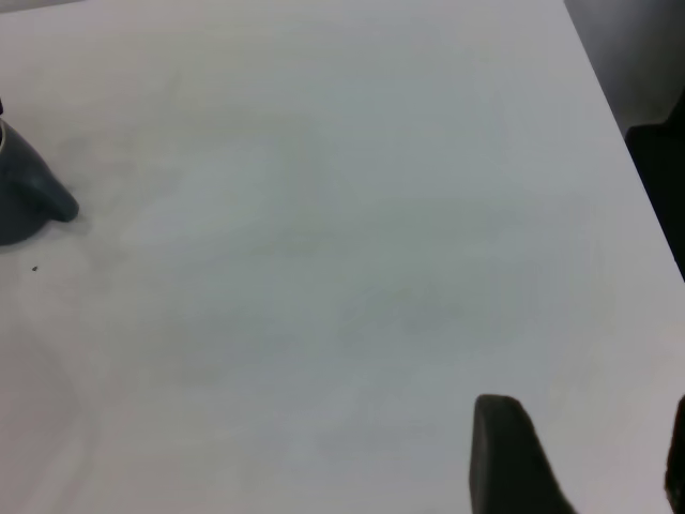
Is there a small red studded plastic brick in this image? no
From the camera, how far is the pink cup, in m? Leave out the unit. pink cup not visible
Point to the cup. (21, 197)
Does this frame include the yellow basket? no
